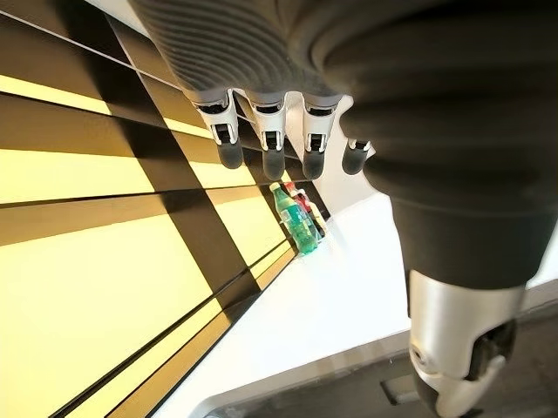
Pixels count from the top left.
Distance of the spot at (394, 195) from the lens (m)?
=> 0.066 m
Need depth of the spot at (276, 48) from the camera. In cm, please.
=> 7.6 cm
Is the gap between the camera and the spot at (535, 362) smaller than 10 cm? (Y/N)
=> N
